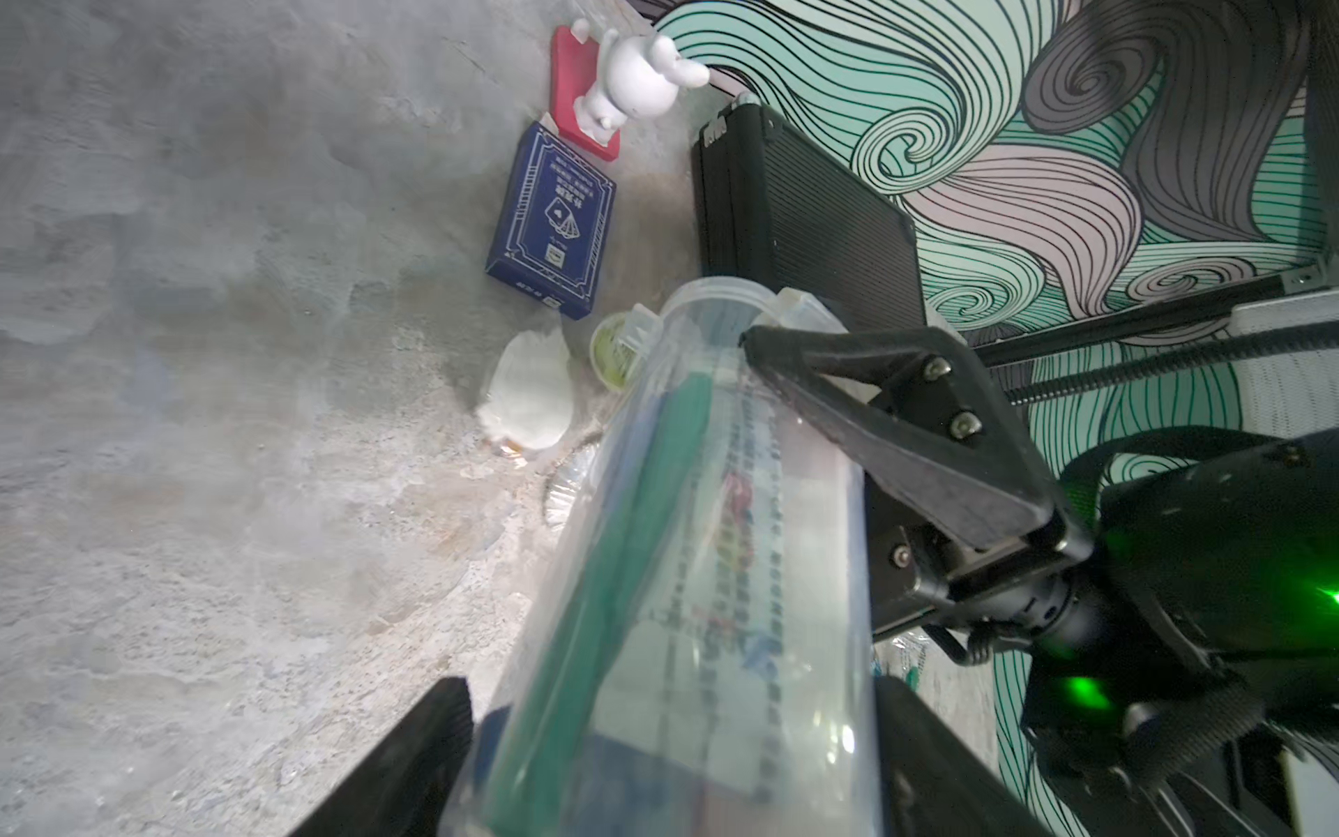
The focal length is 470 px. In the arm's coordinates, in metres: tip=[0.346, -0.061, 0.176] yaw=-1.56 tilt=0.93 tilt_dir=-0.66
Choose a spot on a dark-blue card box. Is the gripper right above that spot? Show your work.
Dark-blue card box: pixel (556, 217)
Going straight down, the gripper lands at: (430, 603)
Offset right in the picture ≈ 0.042 m
Offset up in the picture ≈ 0.197 m
Picture right, in the arm's axes = (cos(yaw), sin(yaw)) = (cos(-1.56), sin(-1.56)) = (0.011, -1.000)
Picture up, in the arm's axes = (-sin(yaw), cos(yaw)) = (1.000, 0.011)
Move = offset right × picture right + offset up × picture up = 0.042 × (0.011, -1.000) + 0.197 × (1.000, 0.011) = (0.197, -0.040) m
Target = tip + move = (0.346, -0.061) + (0.197, -0.040) = (0.543, -0.101) m
Distance to move = √(0.197² + (-0.040)²) = 0.201 m
Lined up (within 0.02 m)? 0.201 ≥ 0.02, so no
